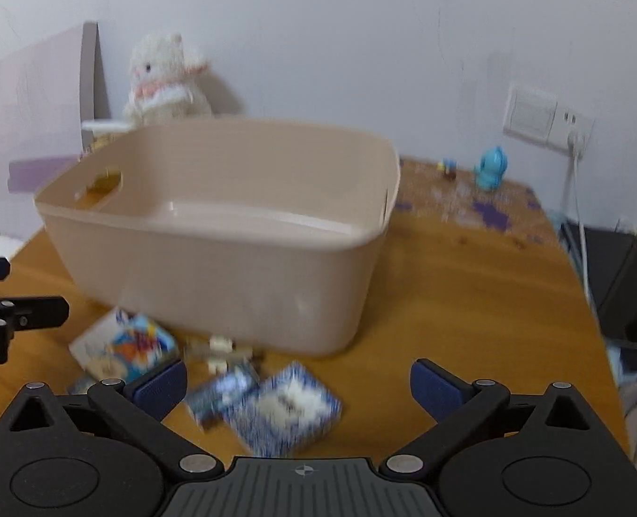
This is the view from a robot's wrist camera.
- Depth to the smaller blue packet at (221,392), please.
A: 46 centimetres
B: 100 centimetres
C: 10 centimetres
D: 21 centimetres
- D
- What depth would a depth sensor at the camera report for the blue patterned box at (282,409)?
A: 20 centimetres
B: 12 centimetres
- A
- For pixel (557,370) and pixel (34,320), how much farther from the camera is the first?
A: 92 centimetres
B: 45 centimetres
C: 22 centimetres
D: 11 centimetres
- D
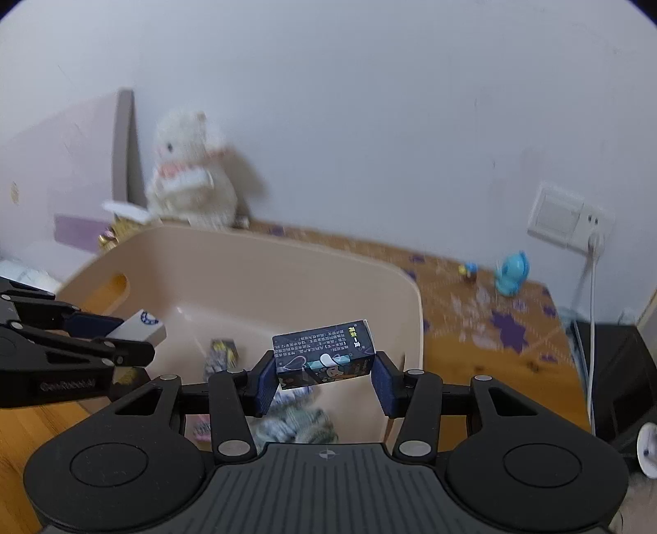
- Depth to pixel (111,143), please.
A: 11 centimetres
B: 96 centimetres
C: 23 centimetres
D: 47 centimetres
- D
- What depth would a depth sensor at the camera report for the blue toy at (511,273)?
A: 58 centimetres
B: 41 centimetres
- B
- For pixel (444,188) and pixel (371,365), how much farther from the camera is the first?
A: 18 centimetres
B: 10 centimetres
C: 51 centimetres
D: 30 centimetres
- D
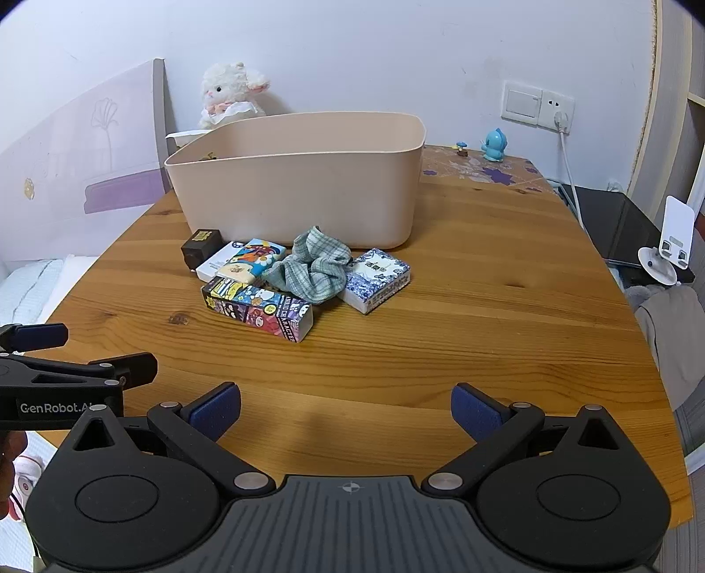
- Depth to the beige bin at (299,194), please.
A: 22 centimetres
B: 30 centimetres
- B
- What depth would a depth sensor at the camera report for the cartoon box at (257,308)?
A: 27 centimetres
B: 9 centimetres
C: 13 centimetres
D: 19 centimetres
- A
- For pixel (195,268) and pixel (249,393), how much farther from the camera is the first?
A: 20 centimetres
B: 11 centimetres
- B
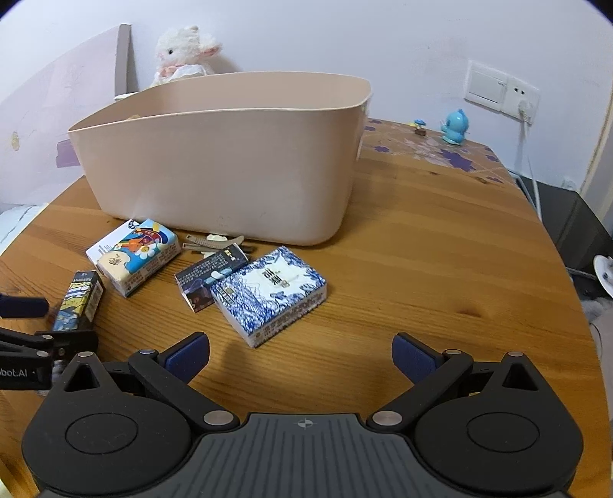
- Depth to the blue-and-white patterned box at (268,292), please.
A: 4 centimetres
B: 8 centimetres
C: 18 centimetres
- C
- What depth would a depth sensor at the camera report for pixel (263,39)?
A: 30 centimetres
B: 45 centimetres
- B
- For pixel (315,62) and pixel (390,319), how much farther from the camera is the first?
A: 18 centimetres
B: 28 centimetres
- B
